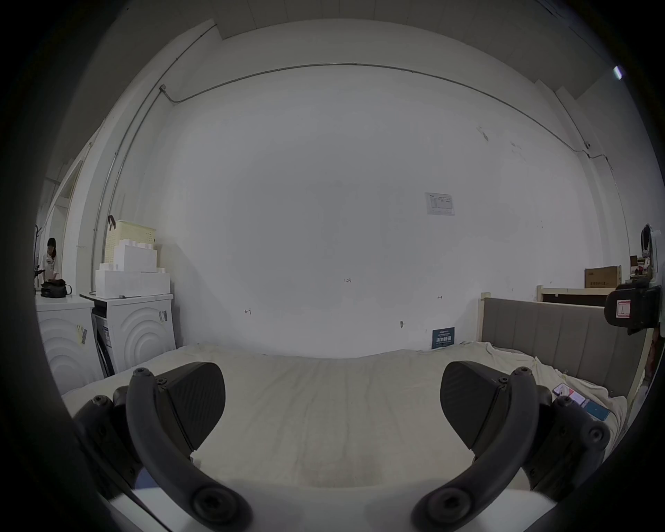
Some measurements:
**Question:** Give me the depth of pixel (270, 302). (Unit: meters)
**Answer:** Maybe 1.173 meters.

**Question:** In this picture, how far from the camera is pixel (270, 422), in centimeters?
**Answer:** Around 46.8 centimeters.

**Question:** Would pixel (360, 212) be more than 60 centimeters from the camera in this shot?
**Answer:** Yes

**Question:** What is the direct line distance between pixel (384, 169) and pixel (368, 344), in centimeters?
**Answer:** I get 115.2 centimeters.

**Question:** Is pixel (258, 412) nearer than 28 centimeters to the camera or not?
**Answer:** No

